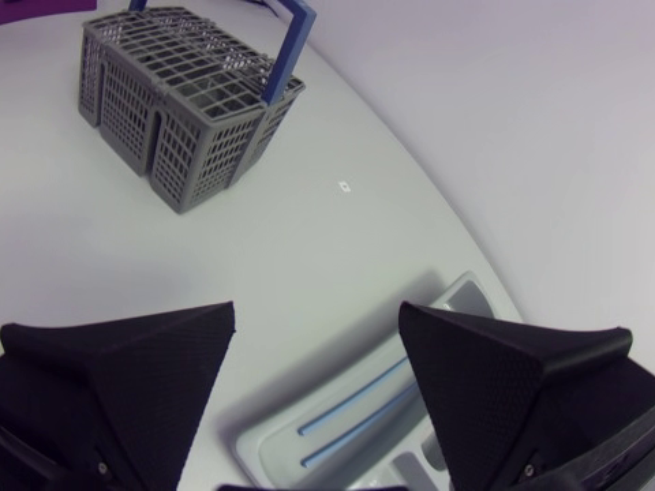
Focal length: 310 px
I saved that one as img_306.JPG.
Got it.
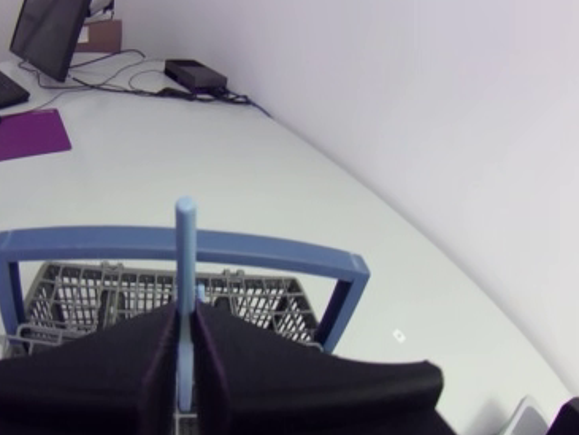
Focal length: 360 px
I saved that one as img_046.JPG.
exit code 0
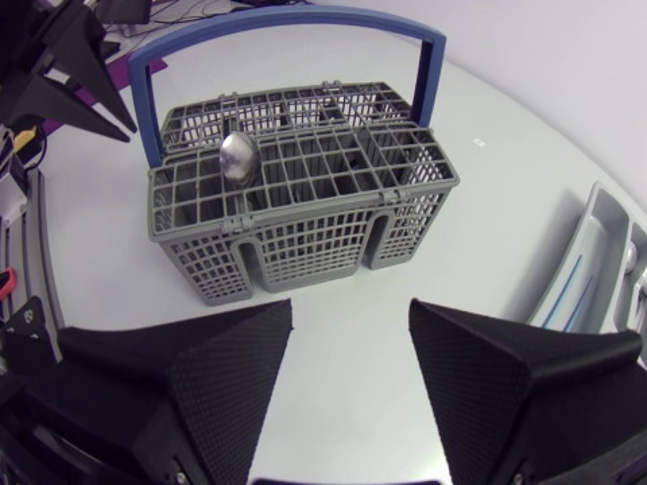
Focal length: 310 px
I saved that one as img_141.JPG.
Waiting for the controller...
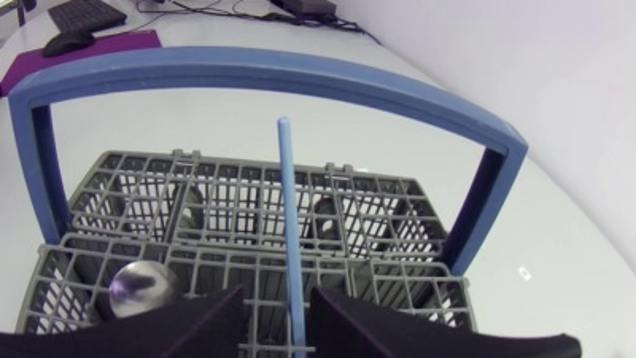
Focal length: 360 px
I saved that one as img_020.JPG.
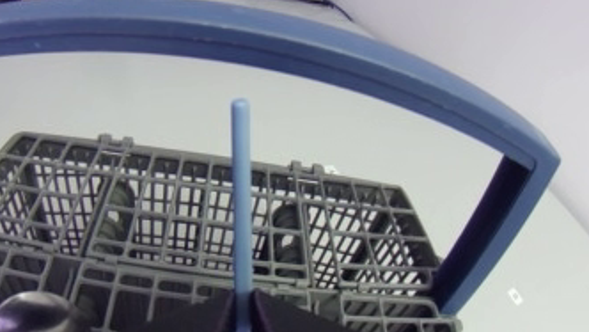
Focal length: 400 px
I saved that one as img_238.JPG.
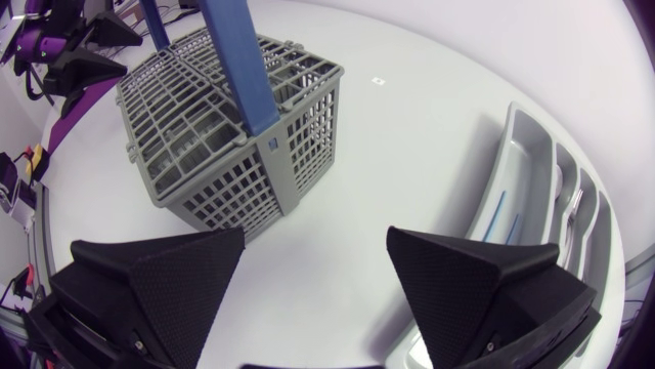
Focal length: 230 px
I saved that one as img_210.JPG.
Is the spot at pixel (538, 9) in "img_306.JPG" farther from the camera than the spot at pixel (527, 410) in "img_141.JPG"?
Yes
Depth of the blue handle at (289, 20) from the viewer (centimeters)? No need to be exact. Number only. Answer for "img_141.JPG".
14
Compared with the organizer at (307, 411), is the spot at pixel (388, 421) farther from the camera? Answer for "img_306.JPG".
Yes
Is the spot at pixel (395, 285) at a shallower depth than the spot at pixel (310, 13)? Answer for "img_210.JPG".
Yes
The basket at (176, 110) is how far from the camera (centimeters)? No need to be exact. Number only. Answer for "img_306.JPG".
19
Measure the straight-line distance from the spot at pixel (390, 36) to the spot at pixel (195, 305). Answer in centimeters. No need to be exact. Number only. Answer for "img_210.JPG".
55
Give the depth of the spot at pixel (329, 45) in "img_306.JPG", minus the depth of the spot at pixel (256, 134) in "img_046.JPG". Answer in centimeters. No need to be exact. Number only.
-19
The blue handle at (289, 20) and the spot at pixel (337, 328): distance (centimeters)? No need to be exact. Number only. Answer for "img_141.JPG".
24
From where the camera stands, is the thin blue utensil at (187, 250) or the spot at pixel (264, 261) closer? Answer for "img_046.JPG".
thin blue utensil at (187, 250)
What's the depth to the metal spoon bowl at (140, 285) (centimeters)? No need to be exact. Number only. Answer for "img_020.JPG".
12
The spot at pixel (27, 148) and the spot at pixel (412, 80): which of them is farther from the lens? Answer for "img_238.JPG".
spot at pixel (27, 148)
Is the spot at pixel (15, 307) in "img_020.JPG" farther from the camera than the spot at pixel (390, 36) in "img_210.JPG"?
No
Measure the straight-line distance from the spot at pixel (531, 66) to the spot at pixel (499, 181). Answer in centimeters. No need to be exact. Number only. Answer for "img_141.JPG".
36
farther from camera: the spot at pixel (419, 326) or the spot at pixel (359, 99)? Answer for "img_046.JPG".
spot at pixel (359, 99)
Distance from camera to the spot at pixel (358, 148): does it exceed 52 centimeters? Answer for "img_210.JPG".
No
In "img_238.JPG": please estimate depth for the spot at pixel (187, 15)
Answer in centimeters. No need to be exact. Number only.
8
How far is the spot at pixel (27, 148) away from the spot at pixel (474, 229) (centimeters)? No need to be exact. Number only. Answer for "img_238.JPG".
21
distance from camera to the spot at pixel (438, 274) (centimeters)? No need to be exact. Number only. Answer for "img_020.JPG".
19
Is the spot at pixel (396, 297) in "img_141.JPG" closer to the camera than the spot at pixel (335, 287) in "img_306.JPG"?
Yes
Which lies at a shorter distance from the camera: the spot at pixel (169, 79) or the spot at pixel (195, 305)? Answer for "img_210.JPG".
spot at pixel (195, 305)
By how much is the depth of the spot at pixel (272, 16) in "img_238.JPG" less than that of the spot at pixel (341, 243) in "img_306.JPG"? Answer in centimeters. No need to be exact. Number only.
29
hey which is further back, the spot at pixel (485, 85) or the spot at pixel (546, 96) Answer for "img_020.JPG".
spot at pixel (485, 85)
